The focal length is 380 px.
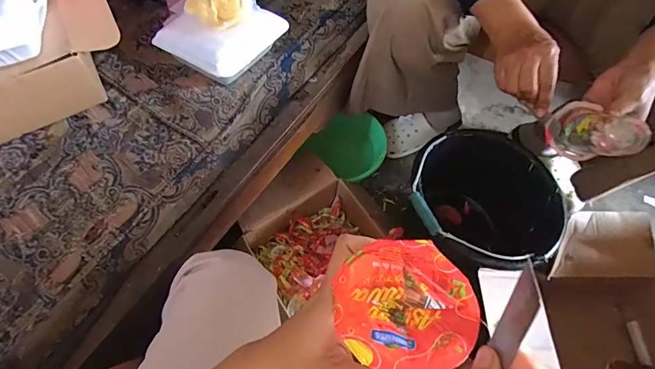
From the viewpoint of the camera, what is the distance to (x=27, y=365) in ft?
1.503

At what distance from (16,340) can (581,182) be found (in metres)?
0.966

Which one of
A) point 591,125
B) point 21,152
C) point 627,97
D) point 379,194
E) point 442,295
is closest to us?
point 442,295

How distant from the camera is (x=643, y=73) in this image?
52.2cm

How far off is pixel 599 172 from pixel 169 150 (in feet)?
2.534

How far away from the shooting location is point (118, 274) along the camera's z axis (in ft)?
1.755

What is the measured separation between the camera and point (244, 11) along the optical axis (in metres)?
0.621

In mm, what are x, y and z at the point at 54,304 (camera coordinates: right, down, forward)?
(-361, 158, 479)

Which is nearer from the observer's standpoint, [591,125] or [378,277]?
[378,277]

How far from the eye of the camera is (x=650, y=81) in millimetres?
517

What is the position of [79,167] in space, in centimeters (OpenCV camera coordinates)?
(-38.5, -2.6, 56.4)

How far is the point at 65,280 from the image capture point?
19.26 inches

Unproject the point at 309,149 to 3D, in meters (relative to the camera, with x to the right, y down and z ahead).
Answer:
(-0.048, -0.088, 0.963)

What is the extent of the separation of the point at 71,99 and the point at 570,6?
0.908 m

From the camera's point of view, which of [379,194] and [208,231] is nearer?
[208,231]

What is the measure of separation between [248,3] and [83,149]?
0.361 meters

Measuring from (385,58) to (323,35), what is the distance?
12.9 centimetres

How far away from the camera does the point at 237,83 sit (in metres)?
0.667

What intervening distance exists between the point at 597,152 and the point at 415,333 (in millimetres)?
386

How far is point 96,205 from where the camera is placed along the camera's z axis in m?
0.534

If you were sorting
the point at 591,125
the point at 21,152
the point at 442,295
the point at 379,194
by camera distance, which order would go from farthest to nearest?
1. the point at 379,194
2. the point at 21,152
3. the point at 591,125
4. the point at 442,295

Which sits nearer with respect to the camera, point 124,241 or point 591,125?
point 591,125

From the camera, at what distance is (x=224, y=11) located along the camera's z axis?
0.608 m
